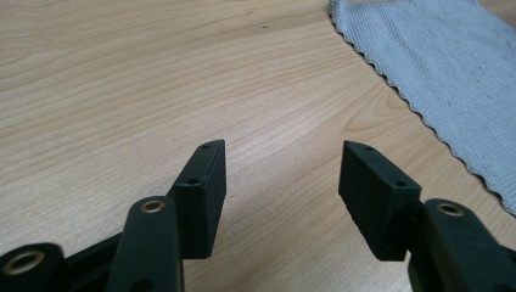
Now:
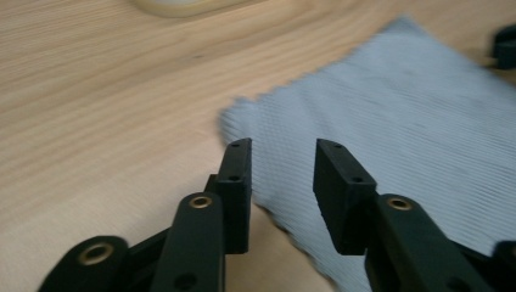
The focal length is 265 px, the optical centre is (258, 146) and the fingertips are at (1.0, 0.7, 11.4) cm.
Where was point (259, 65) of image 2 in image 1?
[317, 38]
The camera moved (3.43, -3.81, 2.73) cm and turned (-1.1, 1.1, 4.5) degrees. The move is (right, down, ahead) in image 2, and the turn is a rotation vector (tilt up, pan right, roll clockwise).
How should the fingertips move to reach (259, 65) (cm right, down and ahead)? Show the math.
In image 1: (317, 38)
Lens distortion: small
With the camera's turn undone = (317, 38) rotated by (1.1, -1.1, -4.5) degrees = (303, 28)
Shift in x = 303 − 259 = 44 px
Pixels from centre = 303 − 258 = 45 px
Depth = (focal length × move right − pixels from centre × move ahead) / shift = (265 × 3.43 − 45 × 2.73) / 44 = (908.95 − 122.85) / 44 = 786.1 / 44 = 17.9 cm
Right of the camera = (x − centre x) × depth / focal length = (259 − 258) × 17.9 / 265 = 0.1 cm
Down from the camera = (y − centre y) × depth / focal length = (65 − 146) × 17.9 / 265 = -5.5 cm
Offset = (right, down, depth) − fingertips = (0.1, -5.5, 17.9) − (1.0, 0.7, 11.4) = (-0.9, -6.2, 6.5) cm
Between the fingers? no
